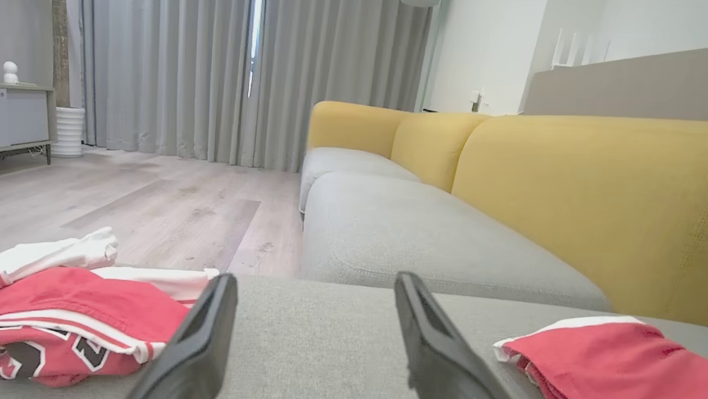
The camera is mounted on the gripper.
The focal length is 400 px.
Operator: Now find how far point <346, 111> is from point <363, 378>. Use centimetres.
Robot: I'd say 278.4 centimetres.
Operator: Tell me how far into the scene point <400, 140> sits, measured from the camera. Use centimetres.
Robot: That's 278.4 centimetres.
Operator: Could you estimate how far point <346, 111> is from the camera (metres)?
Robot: It's 2.980 metres away.
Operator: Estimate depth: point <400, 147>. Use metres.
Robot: Roughly 2.751 metres from the viewpoint.
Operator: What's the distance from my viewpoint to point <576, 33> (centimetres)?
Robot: The depth is 193.0 centimetres.
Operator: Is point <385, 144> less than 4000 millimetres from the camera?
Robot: yes
